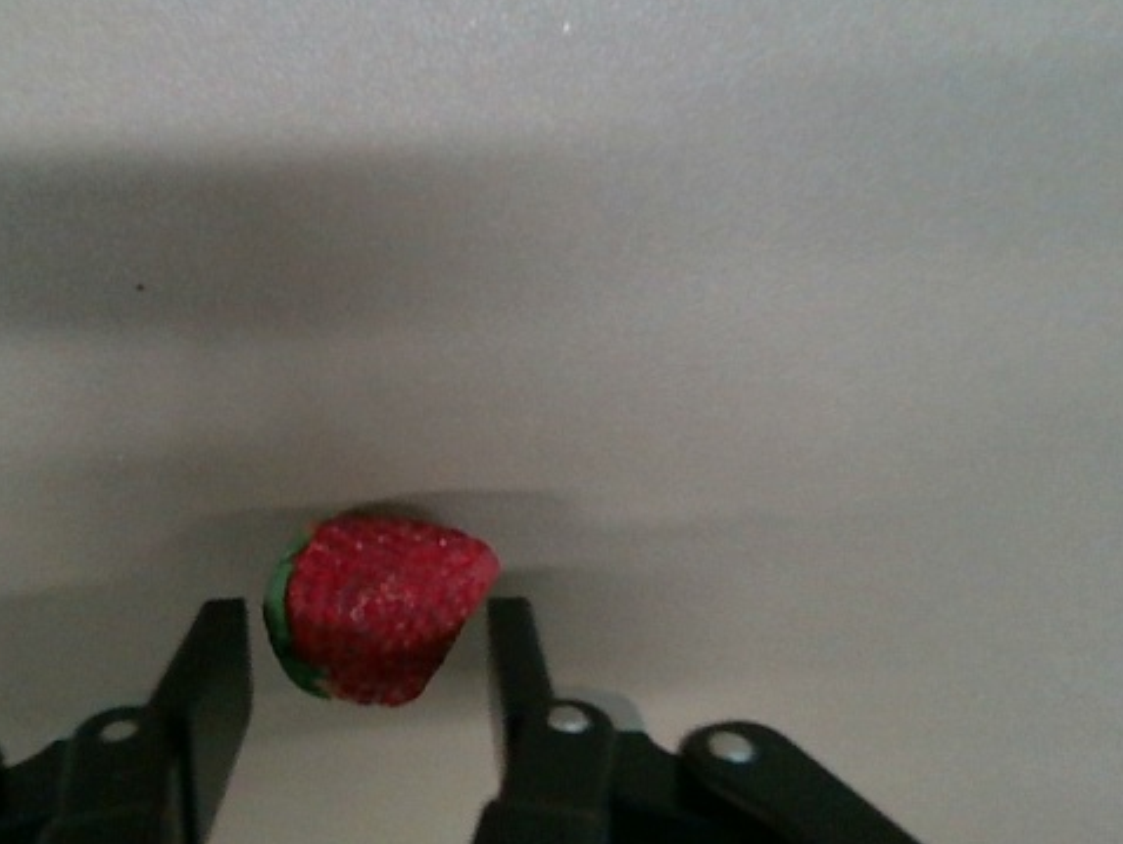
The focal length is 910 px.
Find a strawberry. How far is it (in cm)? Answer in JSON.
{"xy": [372, 598], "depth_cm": 13.9}
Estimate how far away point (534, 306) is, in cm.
15.3
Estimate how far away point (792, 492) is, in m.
0.166
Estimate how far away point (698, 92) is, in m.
0.144
